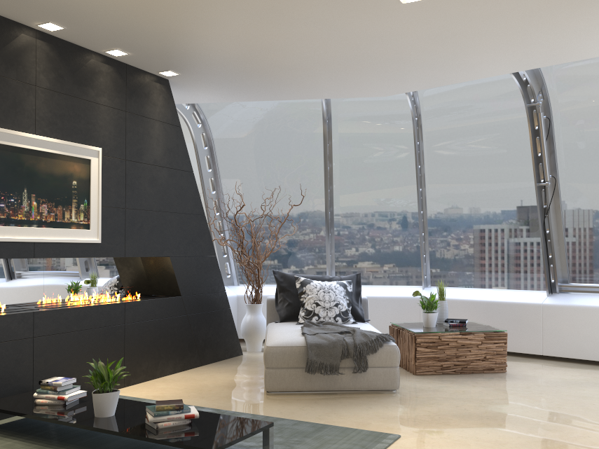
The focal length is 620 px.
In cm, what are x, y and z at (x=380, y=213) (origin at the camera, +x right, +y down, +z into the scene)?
(107, -15, 823)

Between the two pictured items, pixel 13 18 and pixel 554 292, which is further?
pixel 554 292

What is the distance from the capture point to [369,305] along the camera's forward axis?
797cm

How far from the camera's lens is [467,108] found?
24.2 feet

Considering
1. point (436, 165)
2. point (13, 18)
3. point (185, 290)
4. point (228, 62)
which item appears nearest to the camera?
point (13, 18)

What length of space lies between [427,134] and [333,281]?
2.36 meters

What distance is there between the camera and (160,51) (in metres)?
5.30

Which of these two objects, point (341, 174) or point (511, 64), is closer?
point (511, 64)

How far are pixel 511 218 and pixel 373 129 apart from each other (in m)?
2.05

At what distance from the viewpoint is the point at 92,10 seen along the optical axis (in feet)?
14.4

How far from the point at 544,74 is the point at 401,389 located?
369 centimetres

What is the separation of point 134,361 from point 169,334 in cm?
53

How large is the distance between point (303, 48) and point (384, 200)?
11.1ft

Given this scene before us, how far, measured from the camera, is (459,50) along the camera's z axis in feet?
17.2

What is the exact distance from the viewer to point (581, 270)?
23.1 ft

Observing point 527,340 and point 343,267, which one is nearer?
point 527,340

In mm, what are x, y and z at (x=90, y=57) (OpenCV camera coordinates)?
(-1748, -1401, 5262)

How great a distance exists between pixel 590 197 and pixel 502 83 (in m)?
1.58

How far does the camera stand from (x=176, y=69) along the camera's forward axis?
5.83 metres

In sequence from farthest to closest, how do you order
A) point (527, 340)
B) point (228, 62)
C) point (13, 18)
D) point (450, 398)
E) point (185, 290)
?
point (527, 340), point (185, 290), point (228, 62), point (450, 398), point (13, 18)

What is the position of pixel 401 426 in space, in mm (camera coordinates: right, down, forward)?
(704, 1399, 4269)

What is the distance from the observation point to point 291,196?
8343 millimetres

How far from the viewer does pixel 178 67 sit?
576 cm
